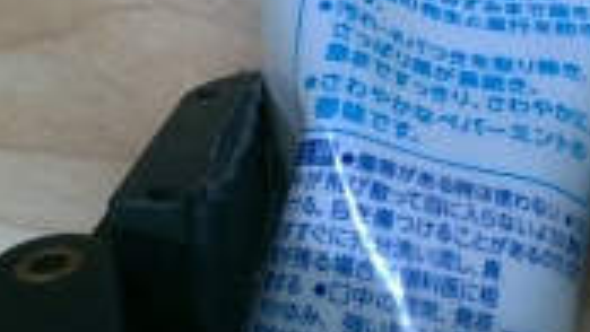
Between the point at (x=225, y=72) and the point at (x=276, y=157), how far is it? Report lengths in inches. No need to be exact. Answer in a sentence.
That's roughly 1 inch.
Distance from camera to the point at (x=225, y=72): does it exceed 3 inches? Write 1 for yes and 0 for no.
1
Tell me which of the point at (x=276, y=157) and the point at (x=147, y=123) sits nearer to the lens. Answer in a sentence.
The point at (x=276, y=157) is the nearer one.
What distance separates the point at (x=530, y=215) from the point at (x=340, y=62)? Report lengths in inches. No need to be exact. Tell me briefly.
Looks like 1 inch.
